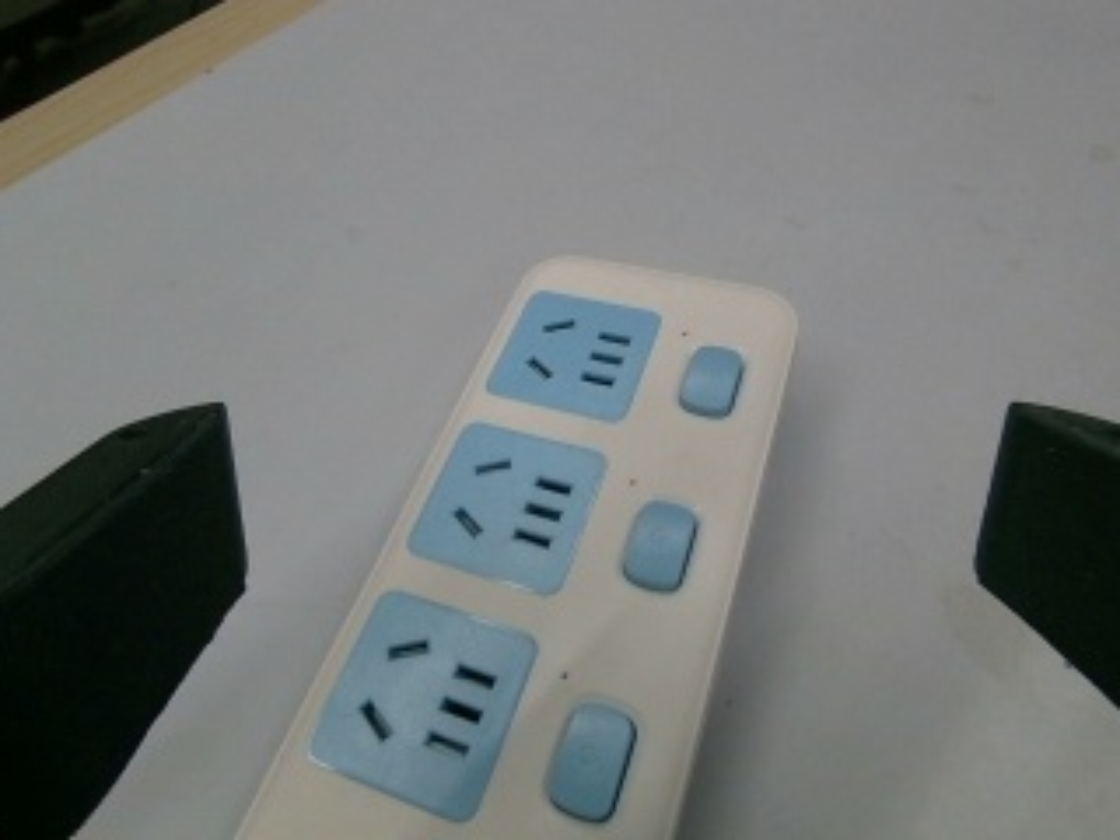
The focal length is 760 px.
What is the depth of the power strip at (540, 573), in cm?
15.4
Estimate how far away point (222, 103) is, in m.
0.32
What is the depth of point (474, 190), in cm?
26.3
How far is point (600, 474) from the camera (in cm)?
16.2
